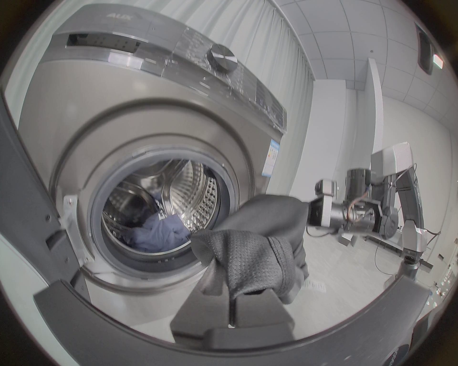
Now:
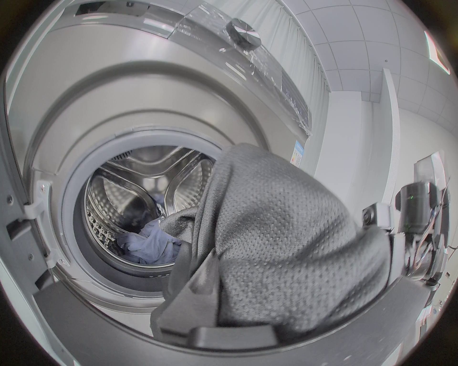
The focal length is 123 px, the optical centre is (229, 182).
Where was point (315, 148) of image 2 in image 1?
[299, 135]
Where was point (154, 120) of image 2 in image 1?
[158, 142]
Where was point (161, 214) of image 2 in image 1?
[159, 209]
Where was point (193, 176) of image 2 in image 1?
[185, 173]
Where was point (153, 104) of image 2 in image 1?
[155, 130]
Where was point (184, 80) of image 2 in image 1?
[177, 108]
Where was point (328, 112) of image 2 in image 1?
[313, 100]
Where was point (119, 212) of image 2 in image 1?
[120, 212]
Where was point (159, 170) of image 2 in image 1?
[155, 170]
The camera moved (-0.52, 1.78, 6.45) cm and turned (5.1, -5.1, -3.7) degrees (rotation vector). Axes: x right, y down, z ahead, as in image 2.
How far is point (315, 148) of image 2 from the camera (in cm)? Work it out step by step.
Same point in image 1: (299, 135)
Lens distortion: too large to triangulate
Depth by eye ≈ 172.3 cm
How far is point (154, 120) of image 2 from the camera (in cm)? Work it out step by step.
Same point in image 1: (158, 142)
Lens distortion: too large to triangulate
Depth by eye ≈ 11.5 cm
